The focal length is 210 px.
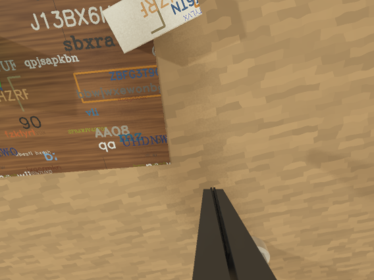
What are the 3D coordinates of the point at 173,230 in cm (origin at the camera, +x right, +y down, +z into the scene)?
(-2.6, 16.9, 38.9)

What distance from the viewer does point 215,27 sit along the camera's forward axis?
22.6 cm

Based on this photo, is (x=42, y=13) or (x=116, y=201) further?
(x=116, y=201)

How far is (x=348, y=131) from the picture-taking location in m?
0.30

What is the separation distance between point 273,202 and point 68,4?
0.40 m

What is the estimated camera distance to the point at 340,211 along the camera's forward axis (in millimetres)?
378

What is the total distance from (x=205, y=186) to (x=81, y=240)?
266mm

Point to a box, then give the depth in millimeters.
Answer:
[153, 10], 167 millimeters

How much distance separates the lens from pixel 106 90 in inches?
9.97

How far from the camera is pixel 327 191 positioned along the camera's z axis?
1.160 feet

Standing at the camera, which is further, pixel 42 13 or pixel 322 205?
pixel 322 205

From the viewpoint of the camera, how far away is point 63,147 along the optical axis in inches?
11.47

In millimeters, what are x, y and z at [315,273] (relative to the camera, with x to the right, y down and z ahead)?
(282, 293, 472)

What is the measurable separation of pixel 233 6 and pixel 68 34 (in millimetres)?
184

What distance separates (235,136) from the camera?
0.968 feet

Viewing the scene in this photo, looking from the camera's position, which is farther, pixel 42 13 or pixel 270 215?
pixel 270 215

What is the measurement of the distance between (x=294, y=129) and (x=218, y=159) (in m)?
0.12

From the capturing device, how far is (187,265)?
446 mm
